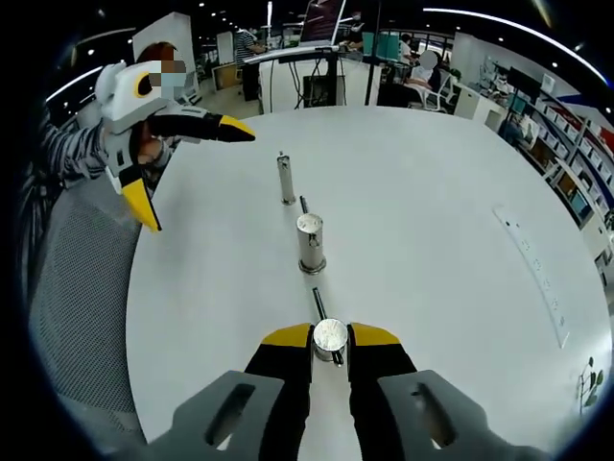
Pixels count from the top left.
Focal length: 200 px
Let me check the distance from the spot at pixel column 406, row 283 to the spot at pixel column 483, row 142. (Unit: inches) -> 24.2in
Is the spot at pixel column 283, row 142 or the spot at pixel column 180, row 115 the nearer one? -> the spot at pixel column 180, row 115
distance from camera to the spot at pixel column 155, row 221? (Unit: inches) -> 4.3in
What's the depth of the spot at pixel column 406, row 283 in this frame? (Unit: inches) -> 7.3in
